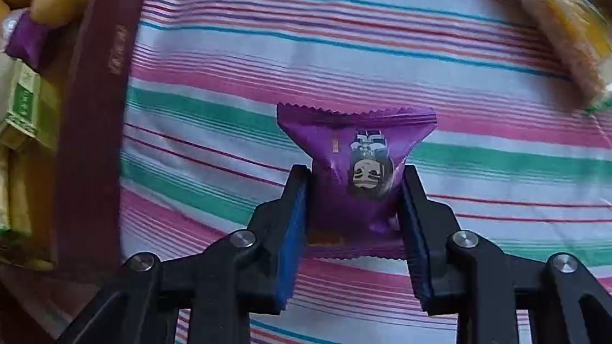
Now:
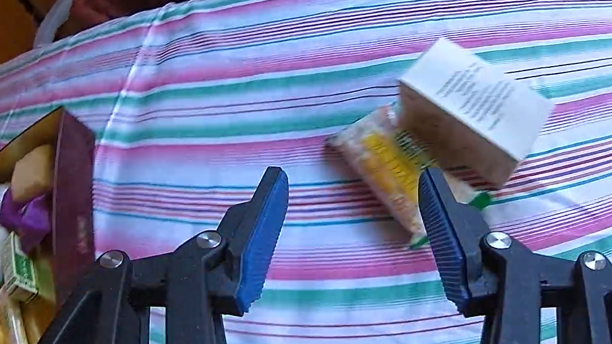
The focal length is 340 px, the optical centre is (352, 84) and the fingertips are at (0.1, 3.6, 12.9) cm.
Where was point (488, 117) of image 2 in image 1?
out of view
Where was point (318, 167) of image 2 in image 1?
[479, 1]
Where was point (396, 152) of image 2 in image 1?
[577, 1]
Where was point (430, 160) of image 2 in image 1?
[611, 20]
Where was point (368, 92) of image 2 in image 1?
out of view
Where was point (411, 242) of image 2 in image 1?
[589, 105]
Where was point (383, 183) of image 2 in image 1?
[566, 28]
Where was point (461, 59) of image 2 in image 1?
out of view
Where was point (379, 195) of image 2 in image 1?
[555, 45]
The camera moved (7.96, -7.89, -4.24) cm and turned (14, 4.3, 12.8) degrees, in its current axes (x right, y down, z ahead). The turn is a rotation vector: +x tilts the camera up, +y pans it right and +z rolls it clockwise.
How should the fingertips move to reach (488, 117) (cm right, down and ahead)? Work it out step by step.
Same point in image 1: out of view, so can't triangulate
Depth by eye ≈ 19.7 cm
Right of the camera ≈ 8.3 cm
Down from the camera ≈ 2.1 cm
Offset = (right, down, depth) − fingertips = (8.3, 2.1, 19.7) − (0.1, 3.6, 12.9) = (8.2, -1.5, 6.8) cm
If I closed now, would that point be between the fingertips? no
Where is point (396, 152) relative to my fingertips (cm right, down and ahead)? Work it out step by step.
Same point in image 1: (577, 1)
Lens distortion: too large to triangulate
Depth by eye ≈ 22.3 cm
Right of the camera = (x − centre x) × depth ÷ focal length = (396 − 352) × 22.3 ÷ 340 = 2.9 cm
Down from the camera = (y − centre y) × depth ÷ focal length = (152 − 84) × 22.3 ÷ 340 = 4.5 cm
Offset = (right, down, depth) − fingertips = (2.9, 4.5, 22.3) − (0.1, 3.6, 12.9) = (2.8, 0.9, 9.4) cm
If I closed now, would that point be between the fingertips? no
